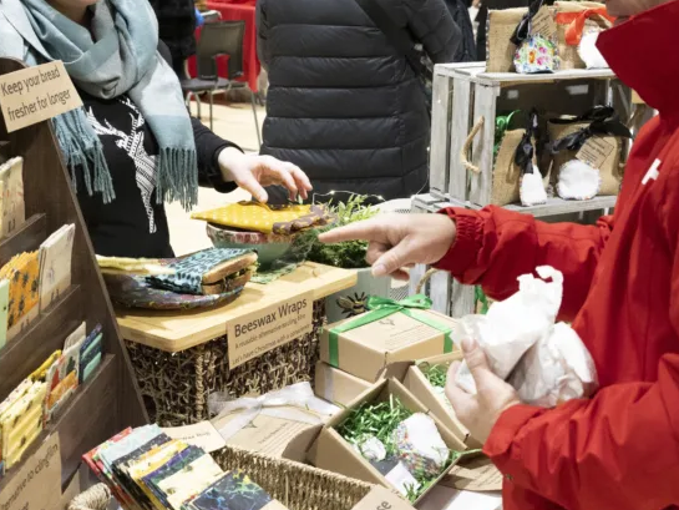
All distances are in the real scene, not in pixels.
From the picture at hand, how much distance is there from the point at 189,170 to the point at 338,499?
901 mm

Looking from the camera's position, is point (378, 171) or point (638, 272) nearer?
point (638, 272)

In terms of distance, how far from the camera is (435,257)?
1588mm

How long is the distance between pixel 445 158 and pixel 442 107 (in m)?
0.17

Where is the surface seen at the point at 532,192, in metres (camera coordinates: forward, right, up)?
(3.49, 0.62, 0.20)

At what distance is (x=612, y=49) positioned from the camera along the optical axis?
46.7 inches

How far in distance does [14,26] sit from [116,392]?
29.5 inches

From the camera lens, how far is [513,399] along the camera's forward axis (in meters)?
1.20

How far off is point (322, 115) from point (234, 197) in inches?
114

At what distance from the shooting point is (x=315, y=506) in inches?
62.8

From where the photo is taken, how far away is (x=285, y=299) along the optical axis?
193 cm

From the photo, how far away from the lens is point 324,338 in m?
2.12

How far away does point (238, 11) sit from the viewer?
31.7 ft

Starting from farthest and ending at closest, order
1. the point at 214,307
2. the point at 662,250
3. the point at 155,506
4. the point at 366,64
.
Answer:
the point at 366,64 → the point at 214,307 → the point at 155,506 → the point at 662,250

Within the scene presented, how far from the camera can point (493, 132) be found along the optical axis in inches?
133

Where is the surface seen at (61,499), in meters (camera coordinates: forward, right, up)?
(1.50, -0.38, -0.34)

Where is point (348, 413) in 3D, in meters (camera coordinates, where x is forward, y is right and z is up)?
(1.87, 0.01, -0.27)

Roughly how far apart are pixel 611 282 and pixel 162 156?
4.03ft

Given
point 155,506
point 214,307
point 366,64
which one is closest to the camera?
point 155,506

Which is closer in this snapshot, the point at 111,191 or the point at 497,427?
the point at 497,427

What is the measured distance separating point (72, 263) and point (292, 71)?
229 centimetres

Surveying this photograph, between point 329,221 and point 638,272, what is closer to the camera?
point 638,272

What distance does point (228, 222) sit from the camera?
2.09 metres
